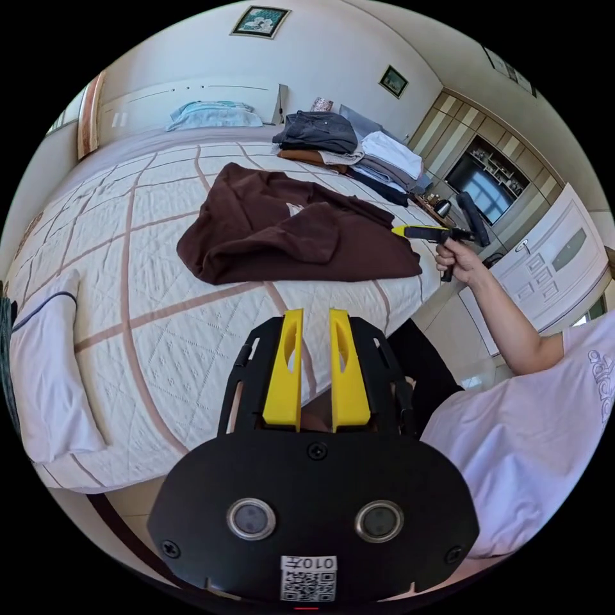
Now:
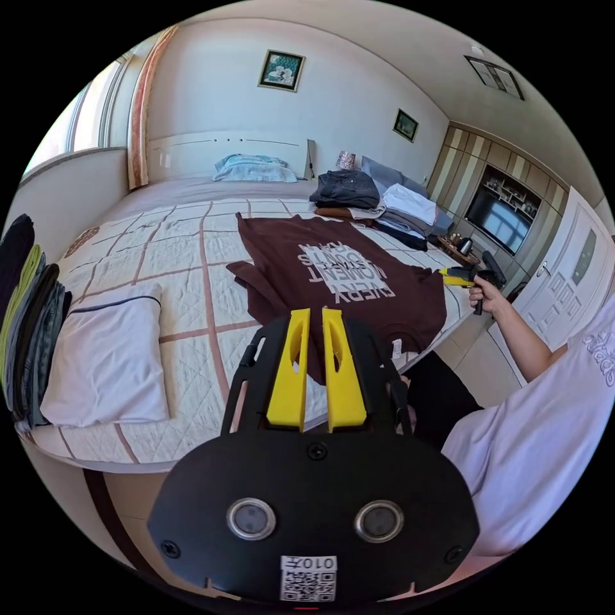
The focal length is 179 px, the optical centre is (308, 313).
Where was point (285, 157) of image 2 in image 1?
[252, 102]
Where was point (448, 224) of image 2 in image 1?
[426, 184]
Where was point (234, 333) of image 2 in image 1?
[151, 327]
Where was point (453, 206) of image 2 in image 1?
[433, 167]
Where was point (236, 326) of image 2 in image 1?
[154, 316]
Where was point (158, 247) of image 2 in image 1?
[86, 219]
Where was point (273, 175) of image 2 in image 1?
[236, 119]
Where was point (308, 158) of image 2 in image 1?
[278, 103]
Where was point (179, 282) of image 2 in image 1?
[97, 262]
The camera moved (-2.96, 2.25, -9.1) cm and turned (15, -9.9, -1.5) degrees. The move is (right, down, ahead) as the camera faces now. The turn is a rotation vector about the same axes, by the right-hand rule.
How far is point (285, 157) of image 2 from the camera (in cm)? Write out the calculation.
In image 1: (252, 102)
Lens distortion: too large to triangulate
Depth ~ 160.5 cm
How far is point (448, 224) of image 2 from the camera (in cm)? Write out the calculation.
In image 1: (426, 184)
Lens distortion: too large to triangulate
Depth ~ 248.9 cm
